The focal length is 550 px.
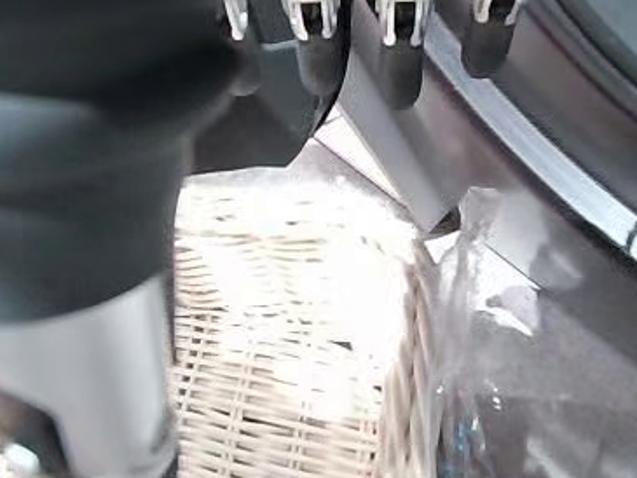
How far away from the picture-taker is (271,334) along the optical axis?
0.286 metres

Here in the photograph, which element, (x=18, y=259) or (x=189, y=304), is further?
(x=189, y=304)

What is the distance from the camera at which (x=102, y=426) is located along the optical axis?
0.070 meters

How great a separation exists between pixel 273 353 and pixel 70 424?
0.215 m

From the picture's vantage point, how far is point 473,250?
0.210 metres

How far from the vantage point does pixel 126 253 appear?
0.061 m

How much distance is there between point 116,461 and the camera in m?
0.074

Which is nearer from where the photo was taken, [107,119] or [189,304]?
[107,119]

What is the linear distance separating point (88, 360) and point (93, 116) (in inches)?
1.16

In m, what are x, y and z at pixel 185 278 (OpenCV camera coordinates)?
(-0.067, 0.020, 0.281)

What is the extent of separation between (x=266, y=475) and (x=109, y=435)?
0.203 meters

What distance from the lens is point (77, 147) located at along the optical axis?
53mm

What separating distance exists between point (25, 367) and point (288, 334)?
0.223 m

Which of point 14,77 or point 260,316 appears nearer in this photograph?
point 14,77

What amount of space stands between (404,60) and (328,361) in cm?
16.5

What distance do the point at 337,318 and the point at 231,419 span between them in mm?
72

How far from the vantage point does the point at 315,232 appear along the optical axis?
0.718 feet

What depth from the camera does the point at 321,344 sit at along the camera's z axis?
0.278 m

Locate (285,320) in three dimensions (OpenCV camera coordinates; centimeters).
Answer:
(-1.7, 4.1, 28.1)

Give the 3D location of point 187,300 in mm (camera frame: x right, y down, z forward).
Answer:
(-71, 33, 302)

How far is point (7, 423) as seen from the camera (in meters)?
0.069
